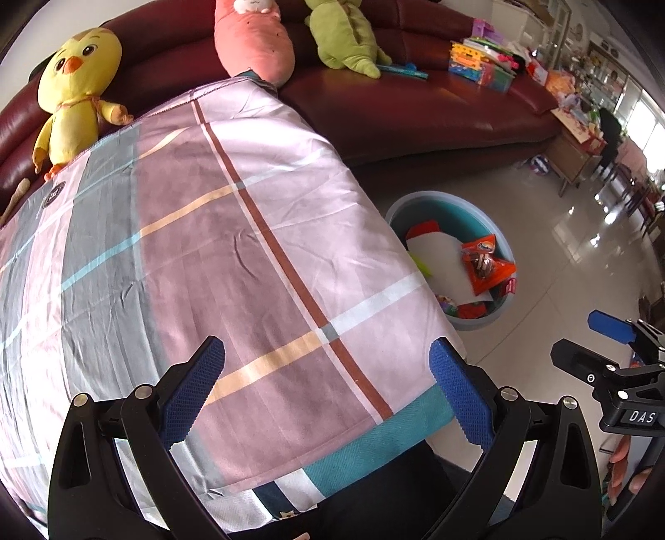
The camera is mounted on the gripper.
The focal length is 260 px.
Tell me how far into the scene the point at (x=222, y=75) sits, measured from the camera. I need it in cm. 62.3
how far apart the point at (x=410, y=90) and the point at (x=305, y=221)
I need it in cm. 71.7
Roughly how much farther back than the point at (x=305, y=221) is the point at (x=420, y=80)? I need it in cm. 46.1
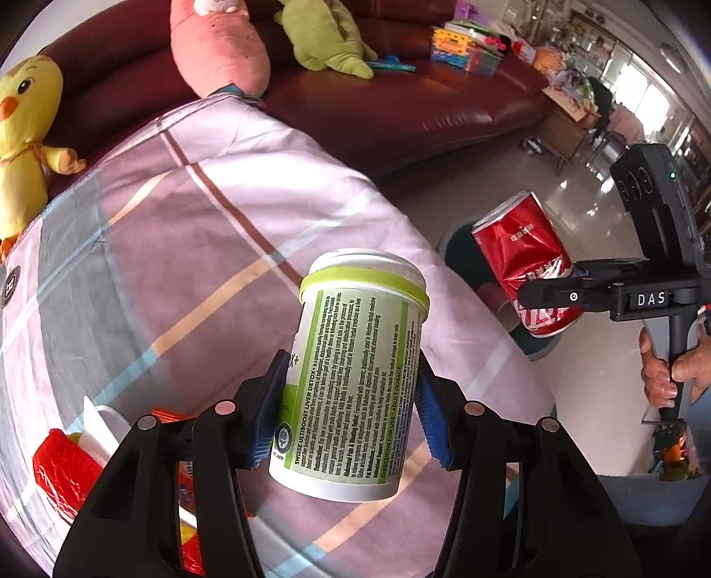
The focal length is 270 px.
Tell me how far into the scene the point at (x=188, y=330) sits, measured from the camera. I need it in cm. 20.4
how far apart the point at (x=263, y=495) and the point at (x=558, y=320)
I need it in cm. 24.3
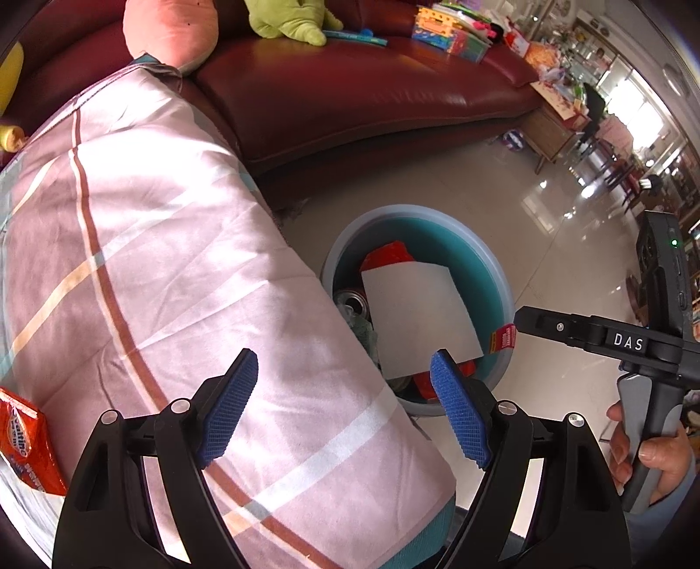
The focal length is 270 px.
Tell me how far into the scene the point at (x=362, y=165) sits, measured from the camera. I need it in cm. 66.8
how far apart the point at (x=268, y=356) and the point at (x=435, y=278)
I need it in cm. 24.6
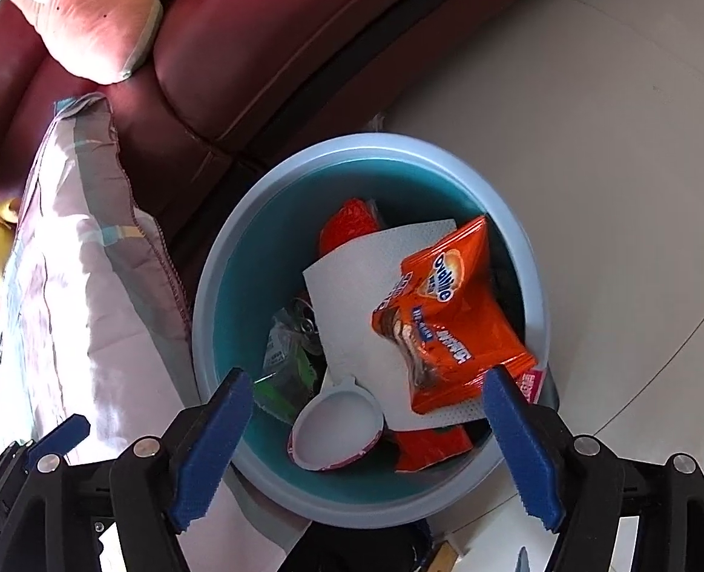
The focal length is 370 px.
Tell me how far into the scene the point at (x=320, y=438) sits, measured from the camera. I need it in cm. 24.5
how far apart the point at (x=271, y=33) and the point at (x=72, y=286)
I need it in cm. 37.4
